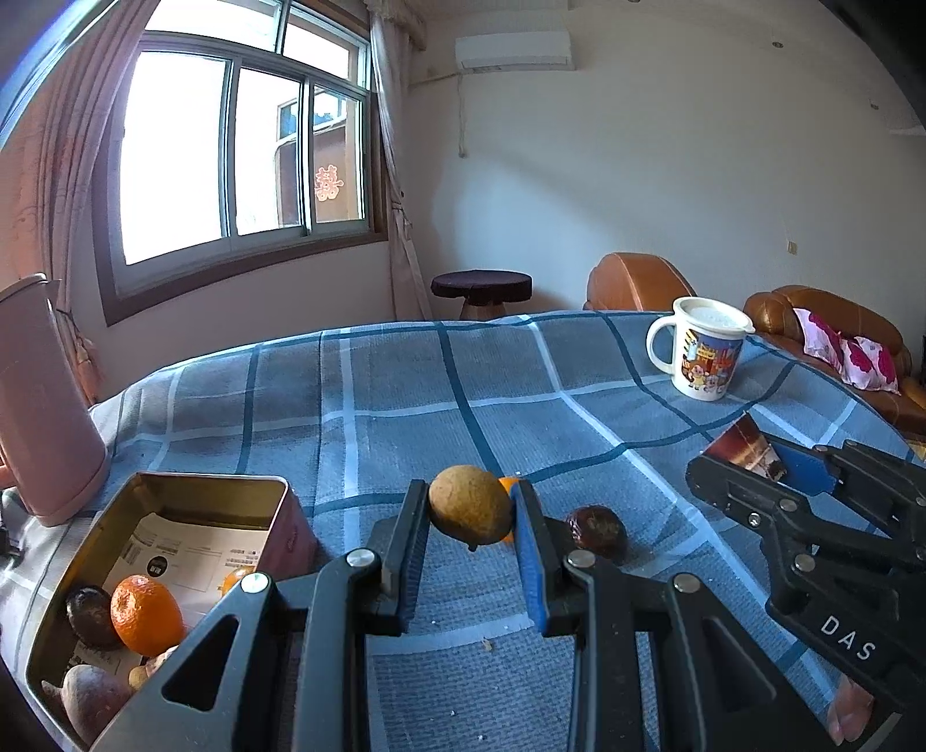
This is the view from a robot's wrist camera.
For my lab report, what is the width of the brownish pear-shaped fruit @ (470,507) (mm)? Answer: 28
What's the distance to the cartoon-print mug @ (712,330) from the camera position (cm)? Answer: 29.3
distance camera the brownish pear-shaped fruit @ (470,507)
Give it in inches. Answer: 4.1
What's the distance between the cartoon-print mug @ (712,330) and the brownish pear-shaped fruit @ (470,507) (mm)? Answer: 328
